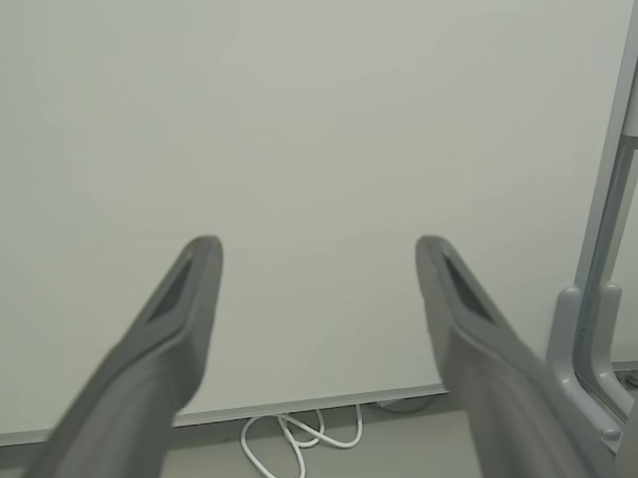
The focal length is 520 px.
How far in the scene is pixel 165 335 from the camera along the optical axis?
80 millimetres

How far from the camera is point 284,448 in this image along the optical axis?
0.82 meters

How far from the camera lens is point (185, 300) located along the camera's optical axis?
0.09 m

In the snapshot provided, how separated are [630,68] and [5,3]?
80.3 centimetres

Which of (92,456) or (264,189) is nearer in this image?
(92,456)

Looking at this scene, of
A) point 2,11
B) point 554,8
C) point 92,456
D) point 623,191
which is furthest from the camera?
point 623,191

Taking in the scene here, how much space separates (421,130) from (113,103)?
0.39 m

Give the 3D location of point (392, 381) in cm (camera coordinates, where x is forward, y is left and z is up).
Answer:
(82.8, -12.0, -22.7)

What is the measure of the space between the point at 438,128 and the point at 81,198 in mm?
466

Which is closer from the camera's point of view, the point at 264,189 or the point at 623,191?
the point at 264,189

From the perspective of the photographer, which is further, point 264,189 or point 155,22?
point 264,189

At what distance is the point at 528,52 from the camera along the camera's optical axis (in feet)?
2.19

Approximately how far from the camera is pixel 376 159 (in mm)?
684

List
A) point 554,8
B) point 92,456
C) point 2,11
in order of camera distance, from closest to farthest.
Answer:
point 92,456 < point 2,11 < point 554,8

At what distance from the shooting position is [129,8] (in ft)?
1.85

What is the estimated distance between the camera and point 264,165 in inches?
25.91

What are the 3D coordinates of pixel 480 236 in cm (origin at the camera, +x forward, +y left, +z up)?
(76.0, -24.2, 0.4)

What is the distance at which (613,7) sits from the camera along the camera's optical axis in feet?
2.18

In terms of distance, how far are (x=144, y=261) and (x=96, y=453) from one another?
25.30 inches

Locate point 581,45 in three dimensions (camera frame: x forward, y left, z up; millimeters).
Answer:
(677, -362, 267)

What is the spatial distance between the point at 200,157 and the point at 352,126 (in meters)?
0.20

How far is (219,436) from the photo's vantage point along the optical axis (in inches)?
33.36

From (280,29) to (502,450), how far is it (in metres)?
0.61
